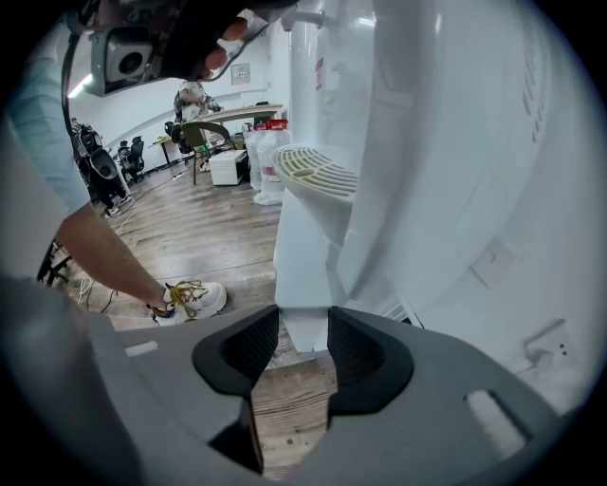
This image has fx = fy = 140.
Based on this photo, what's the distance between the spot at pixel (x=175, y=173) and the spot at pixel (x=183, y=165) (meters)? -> 0.630 meters
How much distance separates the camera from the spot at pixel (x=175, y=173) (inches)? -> 75.3 inches
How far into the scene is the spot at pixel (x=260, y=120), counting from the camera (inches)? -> 105.2 inches
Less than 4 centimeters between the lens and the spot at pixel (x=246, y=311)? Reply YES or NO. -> NO
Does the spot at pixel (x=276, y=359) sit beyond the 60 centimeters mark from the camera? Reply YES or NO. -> NO
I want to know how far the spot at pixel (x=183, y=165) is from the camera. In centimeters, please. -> 232.1 centimeters
